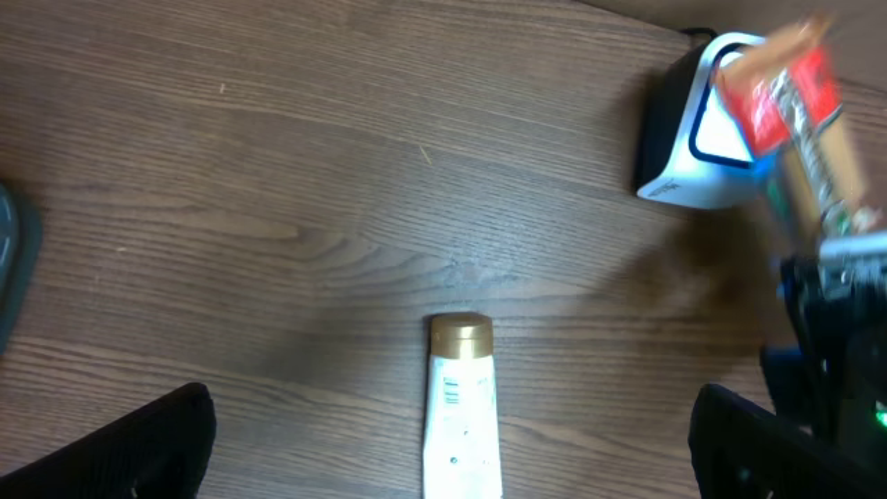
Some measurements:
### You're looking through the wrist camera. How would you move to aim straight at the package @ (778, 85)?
20 centimetres right and 4 centimetres up

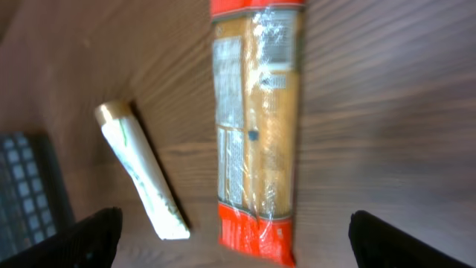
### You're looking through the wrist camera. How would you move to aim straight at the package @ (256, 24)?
2 centimetres right and 7 centimetres up

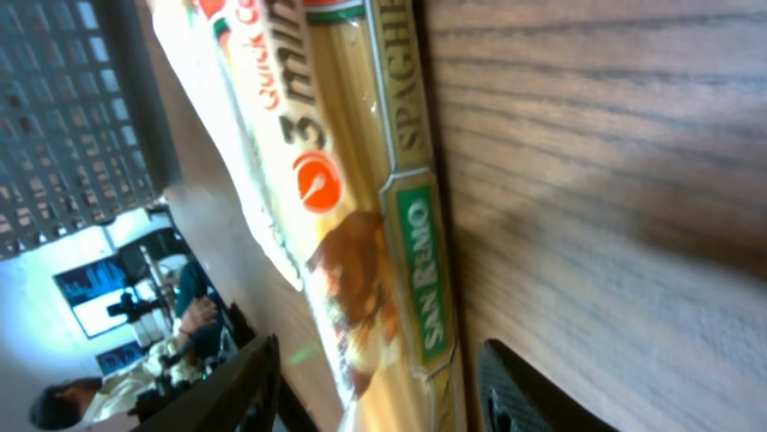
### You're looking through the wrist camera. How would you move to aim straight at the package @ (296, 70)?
2 centimetres left and 6 centimetres up

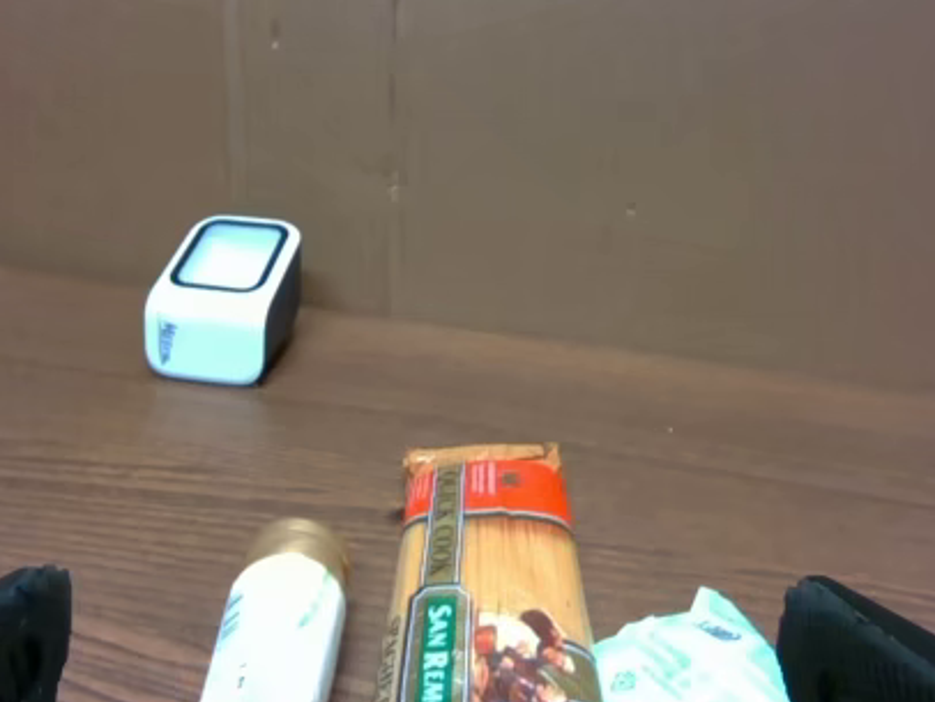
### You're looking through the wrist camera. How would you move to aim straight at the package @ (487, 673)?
2 centimetres right and 15 centimetres down

